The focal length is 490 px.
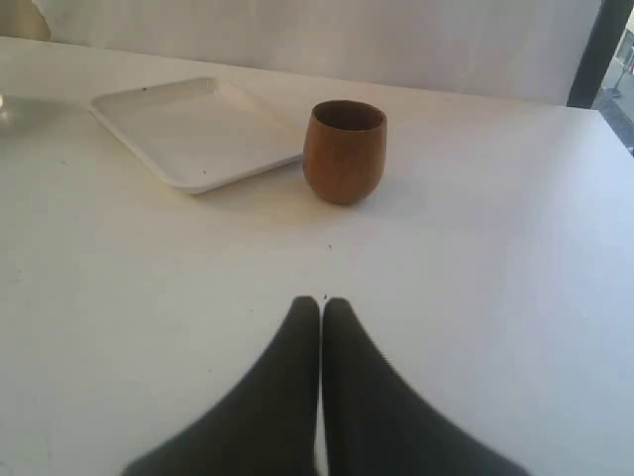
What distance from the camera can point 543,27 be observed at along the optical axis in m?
0.651

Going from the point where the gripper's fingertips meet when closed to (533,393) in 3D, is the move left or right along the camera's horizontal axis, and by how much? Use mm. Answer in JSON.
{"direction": "right", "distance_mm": 128}

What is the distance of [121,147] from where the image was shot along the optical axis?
1.649 feet

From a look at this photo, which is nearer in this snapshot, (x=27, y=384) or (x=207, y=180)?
(x=27, y=384)

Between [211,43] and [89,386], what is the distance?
0.572 metres

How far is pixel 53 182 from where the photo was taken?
1.451 ft

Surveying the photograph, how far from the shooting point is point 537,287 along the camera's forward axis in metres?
0.373

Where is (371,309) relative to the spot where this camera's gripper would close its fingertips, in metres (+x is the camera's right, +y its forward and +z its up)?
(0.038, 0.220, -0.031)

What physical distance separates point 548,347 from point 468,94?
0.473 metres

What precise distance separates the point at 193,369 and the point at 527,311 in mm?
232

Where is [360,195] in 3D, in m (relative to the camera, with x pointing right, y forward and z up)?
(0.039, 0.430, 0.019)

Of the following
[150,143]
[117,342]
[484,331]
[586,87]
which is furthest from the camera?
[586,87]

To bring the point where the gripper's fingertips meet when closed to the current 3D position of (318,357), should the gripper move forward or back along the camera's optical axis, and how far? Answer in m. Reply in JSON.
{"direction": "back", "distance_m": 0.027}

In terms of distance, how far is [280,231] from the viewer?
1.334 feet

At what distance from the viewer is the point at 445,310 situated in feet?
1.131

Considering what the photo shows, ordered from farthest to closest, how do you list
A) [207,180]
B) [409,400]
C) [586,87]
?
[586,87] > [207,180] > [409,400]

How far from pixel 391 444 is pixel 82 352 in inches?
11.13

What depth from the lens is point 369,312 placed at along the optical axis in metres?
0.338

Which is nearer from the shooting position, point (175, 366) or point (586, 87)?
point (175, 366)

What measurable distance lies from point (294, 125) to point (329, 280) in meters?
0.251

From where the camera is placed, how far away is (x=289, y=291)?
13.79 inches

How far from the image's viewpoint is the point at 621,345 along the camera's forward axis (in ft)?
1.085

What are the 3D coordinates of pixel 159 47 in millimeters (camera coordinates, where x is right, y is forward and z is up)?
(-235, 743, 257)

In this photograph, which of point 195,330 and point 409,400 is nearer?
point 409,400

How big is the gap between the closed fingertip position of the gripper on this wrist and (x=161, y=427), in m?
0.181

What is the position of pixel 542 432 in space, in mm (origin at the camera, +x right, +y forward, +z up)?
(126, 274, -120)

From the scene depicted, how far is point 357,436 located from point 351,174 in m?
0.354
